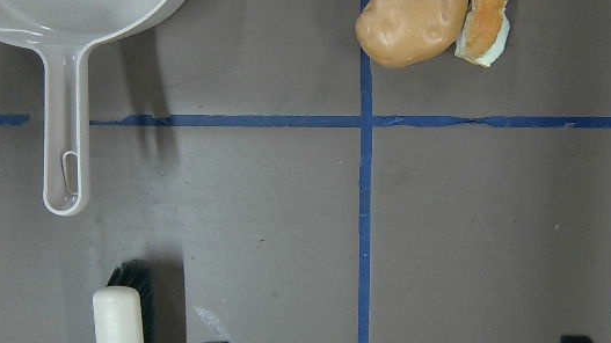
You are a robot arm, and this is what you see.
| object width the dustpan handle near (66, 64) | 3.1 centimetres |
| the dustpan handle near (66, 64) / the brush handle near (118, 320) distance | 21.1 centimetres |
